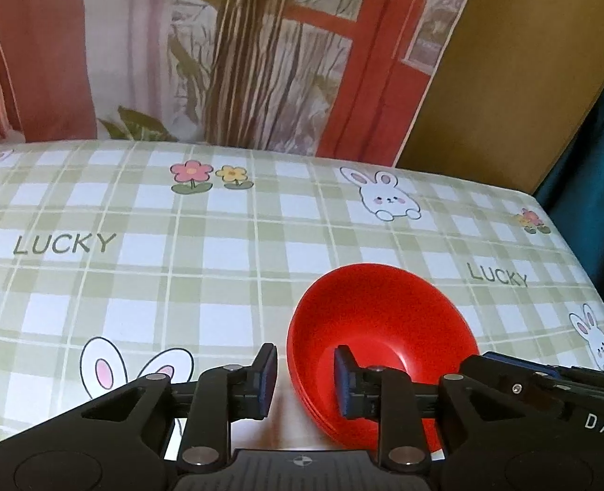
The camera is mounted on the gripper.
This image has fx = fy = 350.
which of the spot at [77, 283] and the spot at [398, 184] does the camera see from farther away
spot at [398, 184]
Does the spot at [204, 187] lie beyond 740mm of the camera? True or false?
False.
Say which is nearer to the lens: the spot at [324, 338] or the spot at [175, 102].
spot at [324, 338]
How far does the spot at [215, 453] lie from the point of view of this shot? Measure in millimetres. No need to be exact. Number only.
59
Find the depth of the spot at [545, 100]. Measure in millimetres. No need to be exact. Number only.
397
